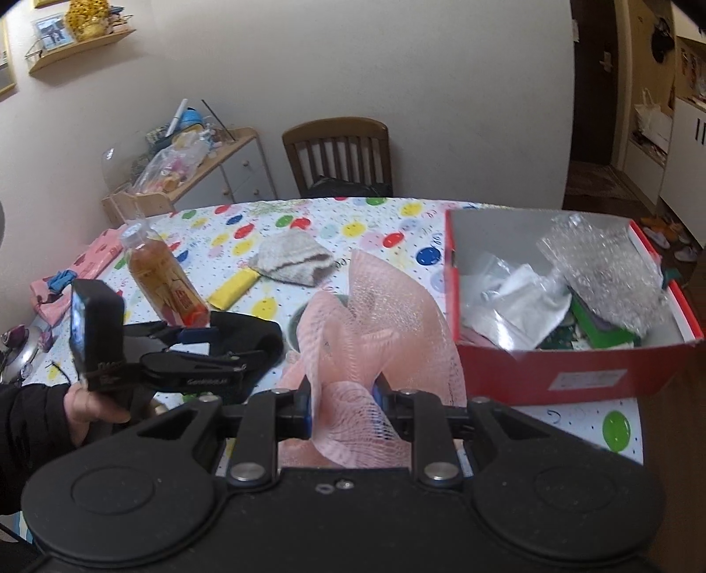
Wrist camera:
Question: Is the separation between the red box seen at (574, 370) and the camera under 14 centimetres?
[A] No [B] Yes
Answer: A

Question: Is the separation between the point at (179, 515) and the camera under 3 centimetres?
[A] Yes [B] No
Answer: B

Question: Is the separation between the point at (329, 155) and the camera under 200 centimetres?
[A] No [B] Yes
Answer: B

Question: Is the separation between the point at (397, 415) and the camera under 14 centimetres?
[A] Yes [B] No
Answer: A

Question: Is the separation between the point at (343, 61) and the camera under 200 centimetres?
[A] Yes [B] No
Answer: A

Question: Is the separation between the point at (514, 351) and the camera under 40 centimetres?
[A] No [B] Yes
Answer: B

